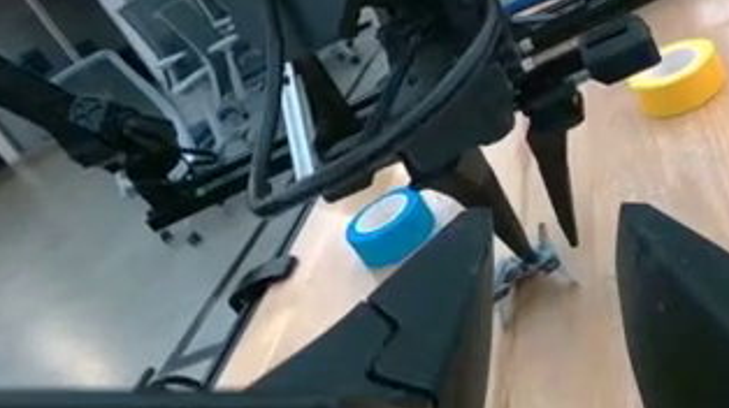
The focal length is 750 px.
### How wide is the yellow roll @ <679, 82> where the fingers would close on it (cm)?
roughly 5.9 centimeters

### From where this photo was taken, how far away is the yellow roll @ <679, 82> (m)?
roughly 0.489 meters

